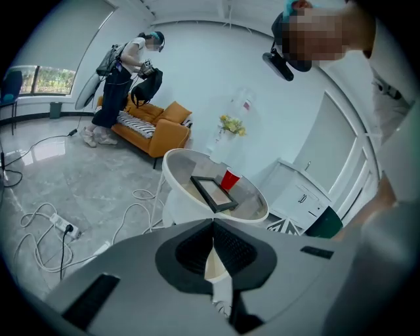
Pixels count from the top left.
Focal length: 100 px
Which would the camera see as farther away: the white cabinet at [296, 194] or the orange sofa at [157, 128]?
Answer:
white cabinet
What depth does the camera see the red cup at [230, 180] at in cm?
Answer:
38.8
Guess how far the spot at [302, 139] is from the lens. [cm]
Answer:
117.1
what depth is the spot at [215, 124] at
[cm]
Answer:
135.2
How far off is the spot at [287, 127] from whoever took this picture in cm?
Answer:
117.6
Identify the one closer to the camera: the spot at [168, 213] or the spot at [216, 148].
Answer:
spot at [168, 213]
